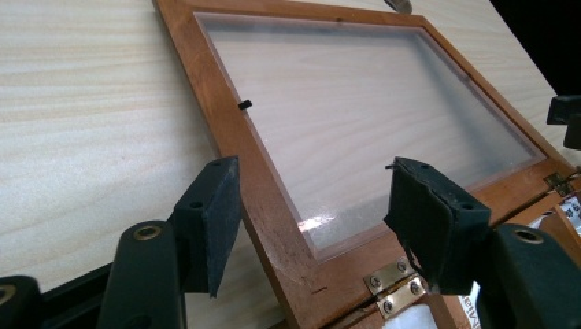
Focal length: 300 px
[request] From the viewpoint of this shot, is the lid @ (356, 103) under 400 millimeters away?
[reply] Yes.
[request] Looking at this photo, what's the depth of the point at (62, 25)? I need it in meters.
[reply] Roughly 0.152 meters.
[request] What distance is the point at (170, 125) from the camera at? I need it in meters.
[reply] Roughly 0.155 meters.
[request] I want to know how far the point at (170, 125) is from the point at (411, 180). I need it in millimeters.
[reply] Roughly 122 millimeters.
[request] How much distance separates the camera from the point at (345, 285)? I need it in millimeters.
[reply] Roughly 108 millimeters.
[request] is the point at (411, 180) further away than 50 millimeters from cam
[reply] Yes.
